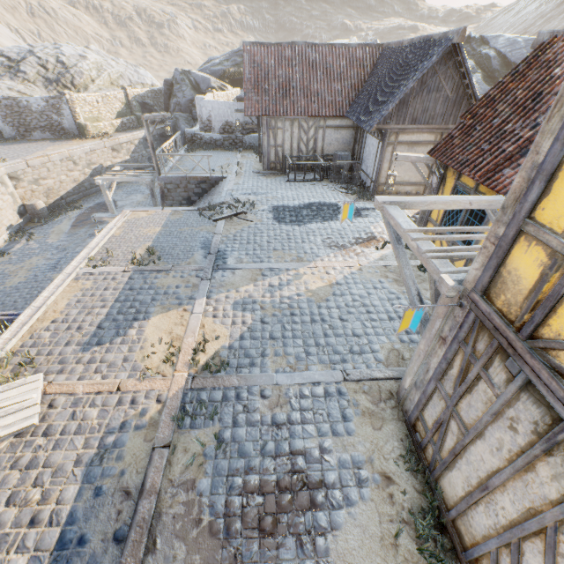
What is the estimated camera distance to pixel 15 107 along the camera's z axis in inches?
869

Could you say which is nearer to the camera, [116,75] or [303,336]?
[303,336]

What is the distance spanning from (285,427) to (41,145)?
28031 millimetres

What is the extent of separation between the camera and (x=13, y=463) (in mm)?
4555

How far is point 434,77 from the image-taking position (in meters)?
10.9

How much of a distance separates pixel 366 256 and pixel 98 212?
63.4 feet

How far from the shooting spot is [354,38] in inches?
1211

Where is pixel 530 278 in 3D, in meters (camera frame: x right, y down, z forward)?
(2.29, -0.03, 2.59)

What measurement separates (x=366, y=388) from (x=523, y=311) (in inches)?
141

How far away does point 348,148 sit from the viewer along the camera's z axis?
53.2ft

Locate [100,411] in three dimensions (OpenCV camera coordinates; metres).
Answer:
(-3.38, 2.41, 5.26)

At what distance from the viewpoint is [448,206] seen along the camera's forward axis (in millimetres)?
5906

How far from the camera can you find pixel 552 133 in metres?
2.38

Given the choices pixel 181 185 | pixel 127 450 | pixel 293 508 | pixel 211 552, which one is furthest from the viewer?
pixel 181 185

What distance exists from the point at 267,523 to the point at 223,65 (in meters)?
38.7

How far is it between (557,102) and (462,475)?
4209mm

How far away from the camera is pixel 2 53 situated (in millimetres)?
28141

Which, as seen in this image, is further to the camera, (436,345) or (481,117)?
(481,117)

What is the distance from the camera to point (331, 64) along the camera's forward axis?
15.4m

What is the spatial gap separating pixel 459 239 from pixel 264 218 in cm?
827

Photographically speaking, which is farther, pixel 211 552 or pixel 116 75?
pixel 116 75

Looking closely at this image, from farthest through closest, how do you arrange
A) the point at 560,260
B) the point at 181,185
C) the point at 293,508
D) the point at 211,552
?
the point at 181,185
the point at 293,508
the point at 211,552
the point at 560,260

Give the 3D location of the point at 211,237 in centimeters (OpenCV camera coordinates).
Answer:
(-266, -167, 1057)
